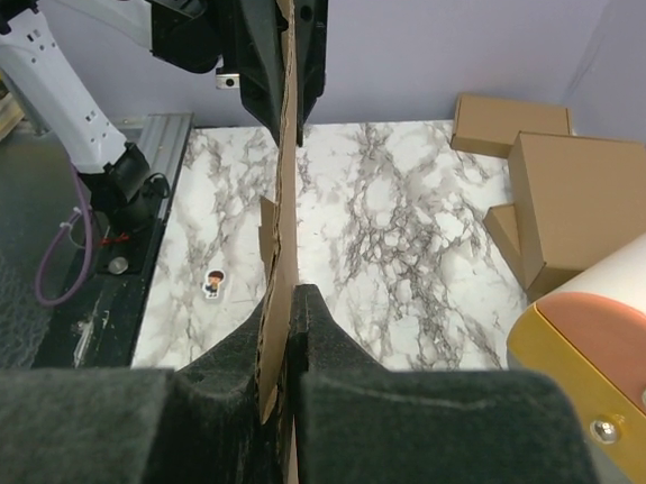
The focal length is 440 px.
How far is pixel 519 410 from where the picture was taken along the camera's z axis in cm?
3.3

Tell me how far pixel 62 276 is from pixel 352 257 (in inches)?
17.22

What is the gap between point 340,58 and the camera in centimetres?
80.4

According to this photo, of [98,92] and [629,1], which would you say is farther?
[98,92]

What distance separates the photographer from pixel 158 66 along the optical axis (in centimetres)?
81.5

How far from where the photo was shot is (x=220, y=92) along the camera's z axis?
0.863 metres

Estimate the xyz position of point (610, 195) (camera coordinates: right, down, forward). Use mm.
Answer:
(391, -63, 603)

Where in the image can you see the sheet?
[284, 179]

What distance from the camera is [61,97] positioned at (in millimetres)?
503

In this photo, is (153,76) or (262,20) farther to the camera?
(153,76)

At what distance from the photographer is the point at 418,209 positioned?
2.366 ft

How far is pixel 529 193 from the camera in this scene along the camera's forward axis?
2.024 ft

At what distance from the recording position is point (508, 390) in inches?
1.34

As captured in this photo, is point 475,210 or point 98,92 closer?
point 475,210

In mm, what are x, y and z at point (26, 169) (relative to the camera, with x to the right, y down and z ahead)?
(-553, -136, 802)

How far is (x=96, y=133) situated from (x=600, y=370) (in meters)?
0.607

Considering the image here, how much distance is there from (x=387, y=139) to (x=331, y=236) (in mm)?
253

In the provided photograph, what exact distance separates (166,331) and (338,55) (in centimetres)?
55.7
